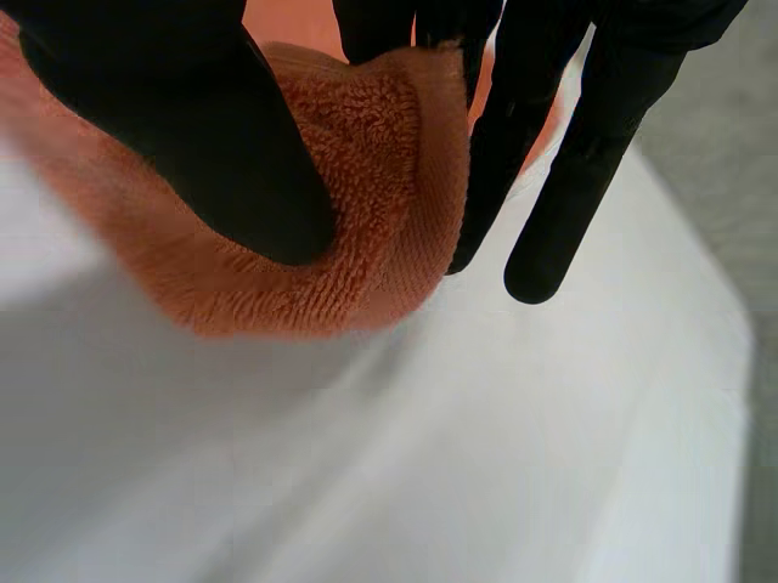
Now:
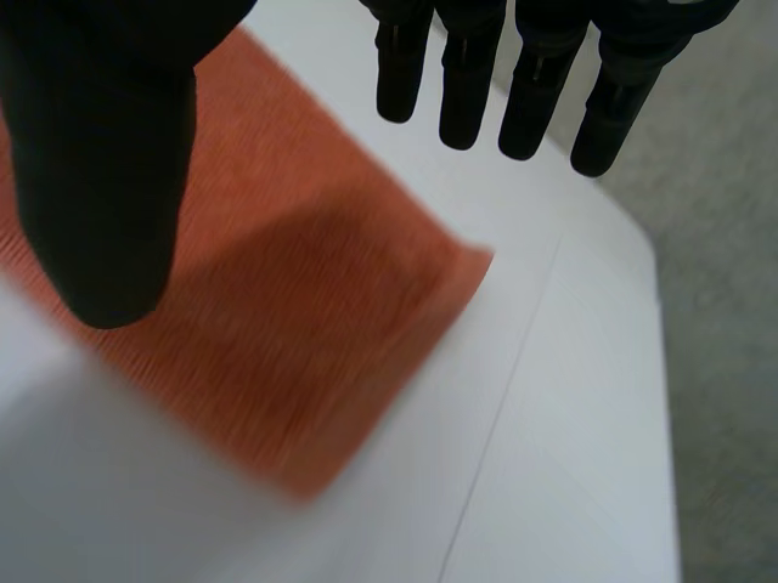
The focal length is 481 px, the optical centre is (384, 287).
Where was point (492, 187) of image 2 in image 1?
[608, 271]
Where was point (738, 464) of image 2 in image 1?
out of view
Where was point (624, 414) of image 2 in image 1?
[693, 540]
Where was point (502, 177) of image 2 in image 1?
[619, 257]
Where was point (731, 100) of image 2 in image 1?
out of view
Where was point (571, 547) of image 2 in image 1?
out of view
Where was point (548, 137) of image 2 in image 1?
[670, 194]
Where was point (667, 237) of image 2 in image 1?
[773, 321]
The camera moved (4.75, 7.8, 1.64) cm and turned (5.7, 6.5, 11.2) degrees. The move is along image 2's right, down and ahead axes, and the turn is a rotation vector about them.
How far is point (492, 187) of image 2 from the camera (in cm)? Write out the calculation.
Same point in image 1: (608, 271)
Lens distortion: small
Corrected for the turn = (608, 271) rotated by (-5.7, -6.5, -11.2) degrees = (542, 282)
Shift in y = 282 - 187 = 95 px
Pixels from centre = 282 - 287 = -5 px
Depth = (focal length · move down - pixels from centre · move ahead) / shift = (481 · 7.8 - (-5) · 1.64) / 95 = (3751.8 - (-8.2)) / 95 = 3760 / 95 = 39.6 cm
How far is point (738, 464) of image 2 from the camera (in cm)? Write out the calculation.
Same point in image 1: out of view, so can't triangulate
Depth ≈ 70.6 cm
